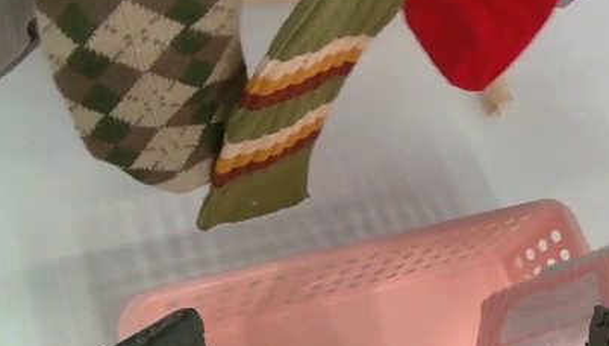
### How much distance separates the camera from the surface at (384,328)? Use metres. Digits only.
0.439

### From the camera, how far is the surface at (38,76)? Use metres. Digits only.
0.479

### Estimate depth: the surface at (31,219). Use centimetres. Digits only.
42.7

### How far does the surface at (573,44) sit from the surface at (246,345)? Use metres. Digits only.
0.450

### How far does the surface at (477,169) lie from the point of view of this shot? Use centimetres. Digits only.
53.2

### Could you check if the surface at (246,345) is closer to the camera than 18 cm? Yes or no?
No

